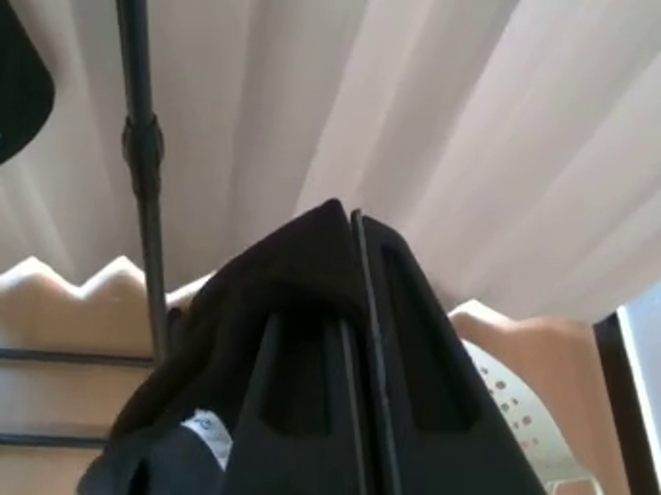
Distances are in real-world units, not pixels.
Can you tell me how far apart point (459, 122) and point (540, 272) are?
552mm

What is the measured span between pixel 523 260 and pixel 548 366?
37.7cm

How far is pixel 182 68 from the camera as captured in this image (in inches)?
30.76

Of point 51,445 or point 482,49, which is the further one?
point 51,445

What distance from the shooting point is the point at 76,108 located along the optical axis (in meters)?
0.868

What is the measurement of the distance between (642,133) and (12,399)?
118.1 cm

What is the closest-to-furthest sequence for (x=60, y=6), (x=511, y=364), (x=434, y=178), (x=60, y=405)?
(x=60, y=6) < (x=434, y=178) < (x=60, y=405) < (x=511, y=364)

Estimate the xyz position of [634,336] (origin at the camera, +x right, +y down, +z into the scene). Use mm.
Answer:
(675, 199, 1411)

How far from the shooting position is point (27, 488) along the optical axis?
109.9cm

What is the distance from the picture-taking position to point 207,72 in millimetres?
815

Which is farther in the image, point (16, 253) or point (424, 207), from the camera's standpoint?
point (16, 253)

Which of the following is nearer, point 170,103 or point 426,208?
point 170,103

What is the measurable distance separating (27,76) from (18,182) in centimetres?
37.6

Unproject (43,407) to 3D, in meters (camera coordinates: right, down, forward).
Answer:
(-0.560, 0.312, 1.174)

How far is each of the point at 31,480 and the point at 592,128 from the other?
1.113 m

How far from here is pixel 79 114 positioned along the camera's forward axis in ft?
2.900

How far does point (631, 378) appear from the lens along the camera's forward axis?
4.627 feet

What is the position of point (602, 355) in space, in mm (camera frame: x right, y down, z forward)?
(650, 261, 1518)

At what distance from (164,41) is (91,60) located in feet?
0.408

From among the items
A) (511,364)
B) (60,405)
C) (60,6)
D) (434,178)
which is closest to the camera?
(60,6)

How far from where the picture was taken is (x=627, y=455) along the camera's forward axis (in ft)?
4.582

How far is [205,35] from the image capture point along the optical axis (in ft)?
2.480

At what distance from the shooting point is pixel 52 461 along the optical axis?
1132 millimetres
